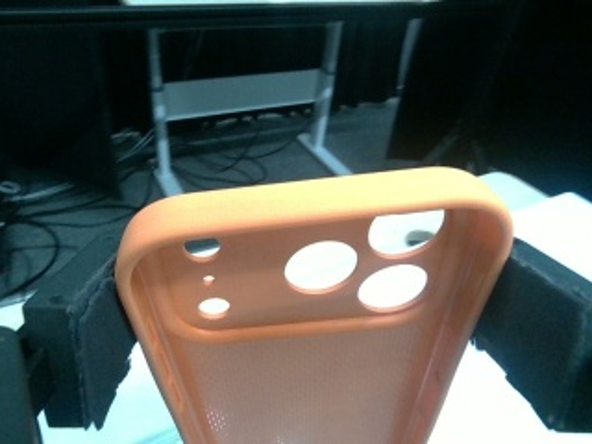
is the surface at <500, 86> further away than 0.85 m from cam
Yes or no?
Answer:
yes
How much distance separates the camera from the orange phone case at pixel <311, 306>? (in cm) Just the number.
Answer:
9.1
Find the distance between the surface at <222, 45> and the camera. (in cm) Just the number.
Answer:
162.1
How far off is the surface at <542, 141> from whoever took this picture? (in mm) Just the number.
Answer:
1309
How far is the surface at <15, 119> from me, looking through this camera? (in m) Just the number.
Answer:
1.261
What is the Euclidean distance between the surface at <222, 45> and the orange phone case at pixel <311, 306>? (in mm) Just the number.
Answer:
1727
